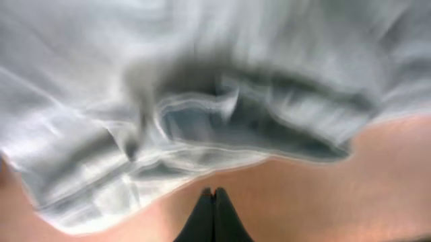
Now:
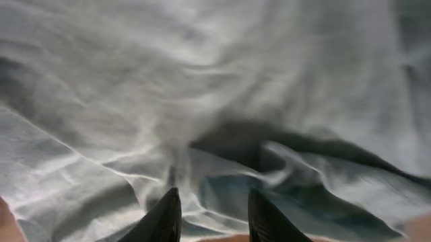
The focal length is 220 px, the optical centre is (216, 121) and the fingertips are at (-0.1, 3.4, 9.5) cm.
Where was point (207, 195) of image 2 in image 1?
[174, 129]
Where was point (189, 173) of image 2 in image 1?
[156, 113]
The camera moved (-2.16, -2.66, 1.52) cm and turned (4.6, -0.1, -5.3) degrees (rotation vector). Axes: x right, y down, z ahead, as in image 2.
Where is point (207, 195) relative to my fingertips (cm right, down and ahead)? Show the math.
Same point in image 1: (174, 129)
Lens distortion: small
With the camera's turn undone = (174, 129) rotated by (-4.6, 0.1, 5.3) degrees = (173, 143)
Parallax in y = 143 - 195 = -52 px
Pixels from centre = 143 - 121 = 22 px
Depth = (focal length × move down - pixels from centre × move ahead) / parallax = (220 × (-2.66) - 22 × 1.52) / (-52) = (-585.2 - 33.44) / (-52) = -618.64 / (-52) = 11.9 cm
Right of the camera = (x - centre x) × depth / focal length = (207 - 216) × 11.9 / 220 = -0.5 cm
Down from the camera = (y - centre y) × depth / focal length = (195 - 121) × 11.9 / 220 = 4.0 cm
From the fingertips = (right, down, depth) - fingertips = (-0.5, 4.0, 11.9) - (-0.1, 3.4, 9.5) = (-0.4, 0.6, 2.4) cm
If I closed now, would that point be between the fingertips? no
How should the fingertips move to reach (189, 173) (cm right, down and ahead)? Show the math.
Same point in image 1: (156, 113)
Lens distortion: small
With the camera's turn undone = (156, 113) rotated by (-4.6, 0.1, 5.3) degrees = (157, 125)
Parallax in y = 125 - 173 = -48 px
Pixels from centre = 125 - 121 = 4 px
Depth = (focal length × move down - pixels from centre × move ahead) / parallax = (220 × (-2.66) - 4 × 1.52) / (-48) = (-585.2 - 6.08) / (-48) = -591.28 / (-48) = 12.3 cm
Right of the camera = (x - centre x) × depth / focal length = (189 - 216) × 12.3 / 220 = -1.5 cm
Down from the camera = (y - centre y) × depth / focal length = (173 - 121) × 12.3 / 220 = 2.9 cm
From the fingertips = (right, down, depth) - fingertips = (-1.5, 2.9, 12.3) - (-0.1, 3.4, 9.5) = (-1.4, -0.5, 2.8) cm
If I closed now, would that point be between the fingertips? no
